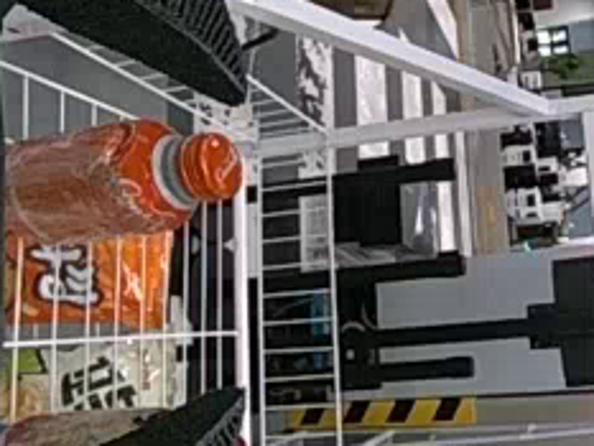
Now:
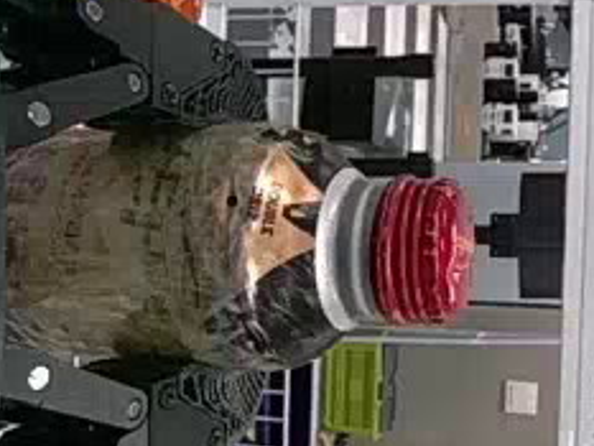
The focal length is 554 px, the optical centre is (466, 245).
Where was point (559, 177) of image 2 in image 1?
[590, 261]
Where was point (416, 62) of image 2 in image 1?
[438, 166]
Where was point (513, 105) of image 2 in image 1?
[535, 189]
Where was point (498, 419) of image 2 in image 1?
out of view
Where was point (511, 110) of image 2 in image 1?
[533, 194]
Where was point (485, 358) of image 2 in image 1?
out of view
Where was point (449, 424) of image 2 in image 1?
out of view
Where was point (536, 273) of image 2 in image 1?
[580, 360]
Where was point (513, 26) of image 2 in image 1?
hidden
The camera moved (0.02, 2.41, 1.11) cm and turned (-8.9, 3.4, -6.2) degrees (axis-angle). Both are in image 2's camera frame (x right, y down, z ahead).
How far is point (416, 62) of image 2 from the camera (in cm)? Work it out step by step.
Match in image 1: (438, 166)
Lens distortion: small
With the camera's turn undone = (438, 166) rotated by (8.9, -3.4, 6.2) degrees = (417, 71)
Parallax in y = 71 − 62 = 9 px, too small to triangulate
Depth ≈ 164.1 cm
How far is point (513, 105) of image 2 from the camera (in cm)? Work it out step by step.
Match in image 1: (535, 189)
Lens distortion: small
With the camera's turn undone = (535, 189) rotated by (8.9, -3.4, 6.2) degrees = (514, 107)
Parallax in y = 107 − 105 = 2 px, too small to triangulate
Depth ≈ 807.8 cm
